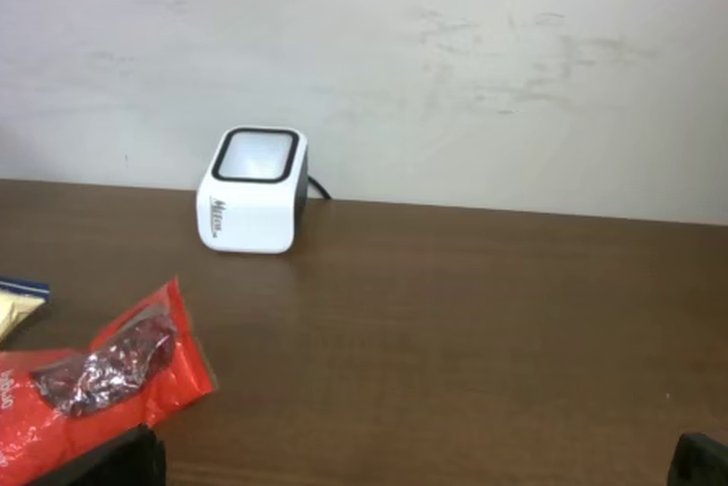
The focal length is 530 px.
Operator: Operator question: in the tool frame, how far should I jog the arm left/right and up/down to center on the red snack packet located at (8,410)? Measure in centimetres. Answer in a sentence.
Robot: The sideways and vertical offset from the gripper's axis to the red snack packet located at (8,410) is 21.1 cm left and 11.1 cm down.
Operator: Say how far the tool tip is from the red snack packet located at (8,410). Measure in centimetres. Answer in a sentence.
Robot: From the end effector fingertips to the red snack packet located at (8,410) it is 27.7 cm.
